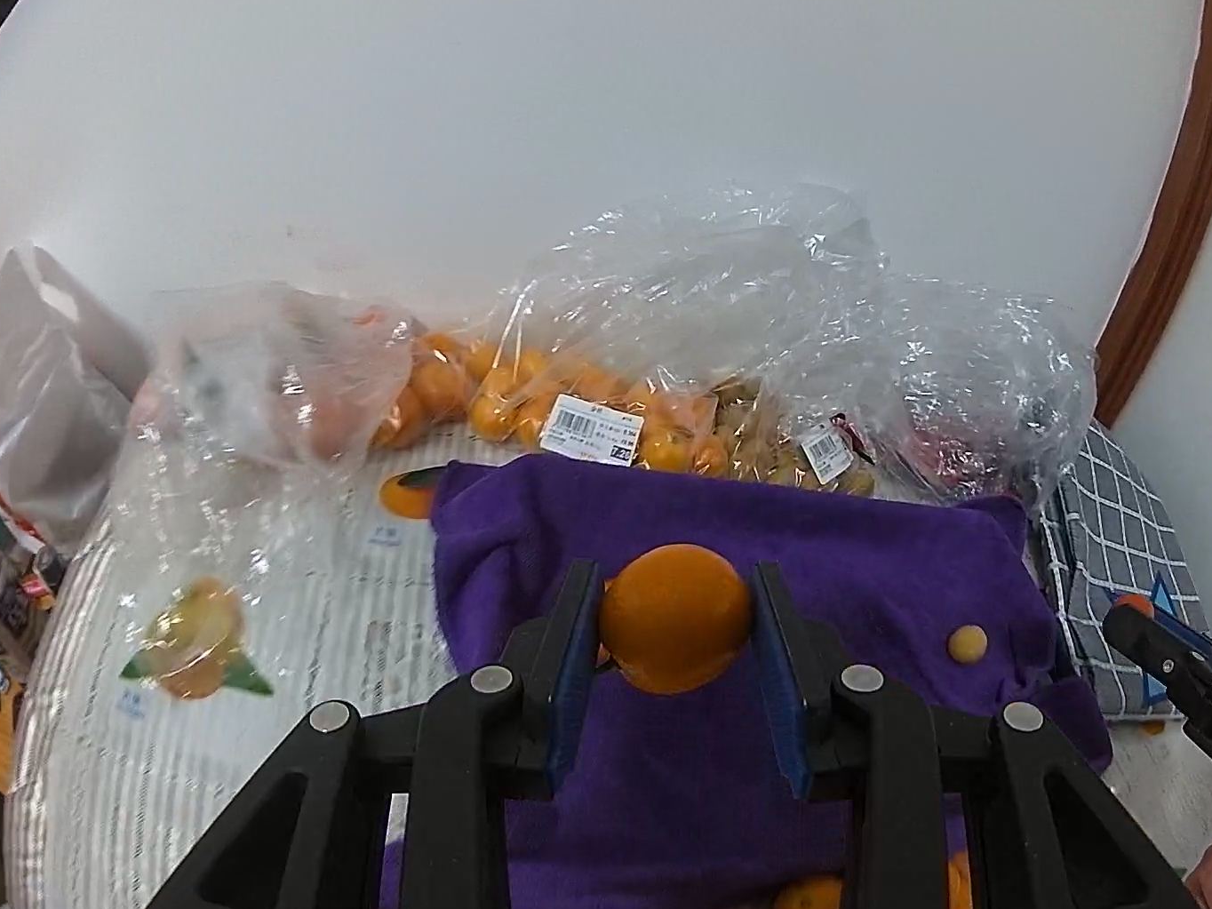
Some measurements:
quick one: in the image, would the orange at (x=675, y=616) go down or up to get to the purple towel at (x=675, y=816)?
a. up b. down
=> b
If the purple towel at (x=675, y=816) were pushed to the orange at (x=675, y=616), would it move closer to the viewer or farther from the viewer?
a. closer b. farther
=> a
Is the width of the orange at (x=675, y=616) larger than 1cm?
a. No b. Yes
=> b
